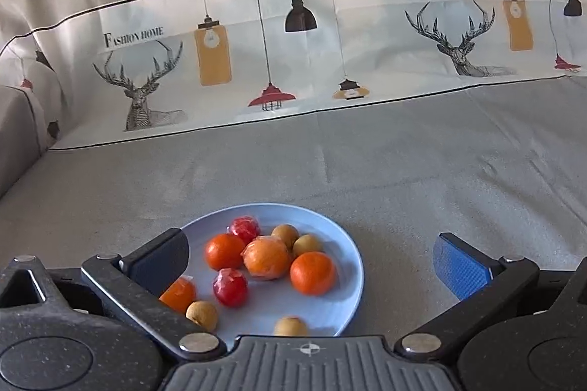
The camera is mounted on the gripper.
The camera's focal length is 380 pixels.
Input: Teleop here, how wide is the orange seen at x=313, y=274 so I can set the jaws?
Output: 3.7 centimeters
Input: Estimate the true distance between the small round yellow-brown fruit seen at x=201, y=313 and the orange seen at x=313, y=274.
Output: 9.7 centimeters
Input: between the small round olive-brown fruit seen at x=288, y=233 and the orange seen at x=313, y=274 which is further from camera
Output: the small round olive-brown fruit
